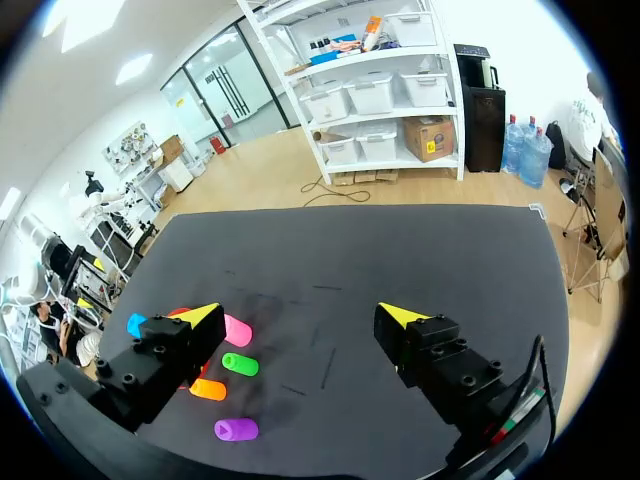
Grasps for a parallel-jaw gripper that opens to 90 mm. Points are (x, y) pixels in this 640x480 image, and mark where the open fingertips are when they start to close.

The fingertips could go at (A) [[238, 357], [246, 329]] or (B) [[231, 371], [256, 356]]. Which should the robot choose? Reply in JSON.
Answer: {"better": "B", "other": "finger_hits_object"}

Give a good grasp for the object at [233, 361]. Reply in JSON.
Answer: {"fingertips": [[239, 380], [246, 350]]}

